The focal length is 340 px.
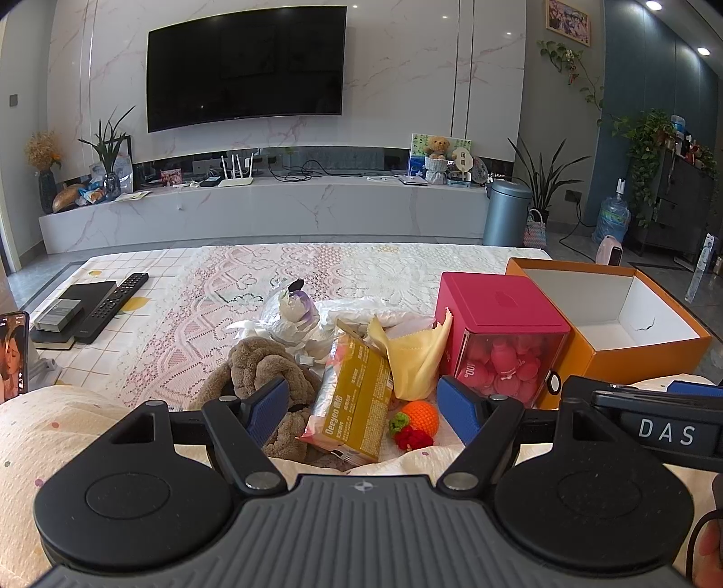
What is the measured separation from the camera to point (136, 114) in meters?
1.51

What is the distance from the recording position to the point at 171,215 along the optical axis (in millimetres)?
1708

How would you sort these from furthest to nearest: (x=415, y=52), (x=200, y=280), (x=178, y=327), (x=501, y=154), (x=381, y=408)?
1. (x=501, y=154)
2. (x=415, y=52)
3. (x=200, y=280)
4. (x=178, y=327)
5. (x=381, y=408)

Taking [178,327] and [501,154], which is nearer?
[178,327]

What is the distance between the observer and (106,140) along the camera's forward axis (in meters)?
1.52

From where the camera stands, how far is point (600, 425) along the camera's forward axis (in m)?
0.07

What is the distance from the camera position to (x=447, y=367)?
0.33m

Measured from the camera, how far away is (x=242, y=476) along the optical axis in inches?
2.39

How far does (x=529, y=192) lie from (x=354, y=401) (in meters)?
1.78

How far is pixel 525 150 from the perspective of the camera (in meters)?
1.90

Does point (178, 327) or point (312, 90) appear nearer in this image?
point (178, 327)

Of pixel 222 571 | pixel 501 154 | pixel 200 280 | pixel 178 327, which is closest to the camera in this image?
pixel 222 571

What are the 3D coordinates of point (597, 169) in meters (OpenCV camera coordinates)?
(1.793, -1.022, 1.956)

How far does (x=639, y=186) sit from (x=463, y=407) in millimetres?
2924

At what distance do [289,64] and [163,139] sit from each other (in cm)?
92.2

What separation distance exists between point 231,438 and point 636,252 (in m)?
3.08

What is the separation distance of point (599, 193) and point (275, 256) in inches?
101.34

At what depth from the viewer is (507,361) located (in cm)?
30.4

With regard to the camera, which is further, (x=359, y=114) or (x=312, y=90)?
(x=359, y=114)

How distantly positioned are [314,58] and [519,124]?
1.35 m

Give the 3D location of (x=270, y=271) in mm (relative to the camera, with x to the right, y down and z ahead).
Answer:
(-172, -60, 609)

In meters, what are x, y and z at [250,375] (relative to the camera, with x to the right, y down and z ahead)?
(-0.096, 0.061, 0.271)

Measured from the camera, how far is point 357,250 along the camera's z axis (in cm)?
71.0
